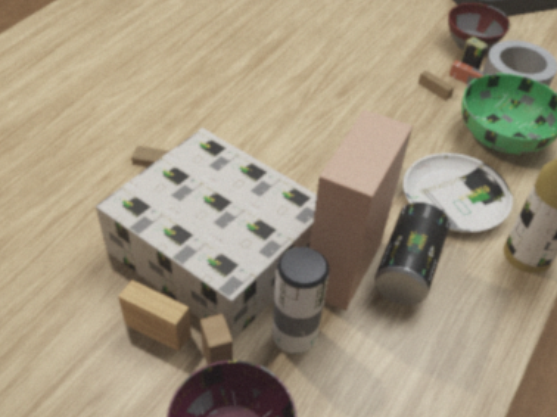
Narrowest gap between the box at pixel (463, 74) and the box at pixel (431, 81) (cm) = 4.3 centimeters
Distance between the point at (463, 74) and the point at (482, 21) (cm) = 15.9 centimeters
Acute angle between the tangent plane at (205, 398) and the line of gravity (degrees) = 33 deg
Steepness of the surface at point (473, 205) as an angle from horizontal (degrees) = 0 deg
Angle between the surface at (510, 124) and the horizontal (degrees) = 0 deg
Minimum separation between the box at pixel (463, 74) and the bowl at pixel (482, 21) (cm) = 5.0 centimeters
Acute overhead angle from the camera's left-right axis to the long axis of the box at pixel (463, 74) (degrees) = 38 deg
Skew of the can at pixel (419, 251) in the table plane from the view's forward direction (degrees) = 19 deg
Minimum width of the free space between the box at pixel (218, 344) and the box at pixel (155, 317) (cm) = 2.2 centimeters
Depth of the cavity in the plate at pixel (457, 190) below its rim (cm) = 1.4 centimeters
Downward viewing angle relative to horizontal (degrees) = 47 deg
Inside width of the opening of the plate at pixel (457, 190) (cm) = 14.2 centimeters
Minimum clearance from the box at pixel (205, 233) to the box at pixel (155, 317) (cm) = 2.3 centimeters
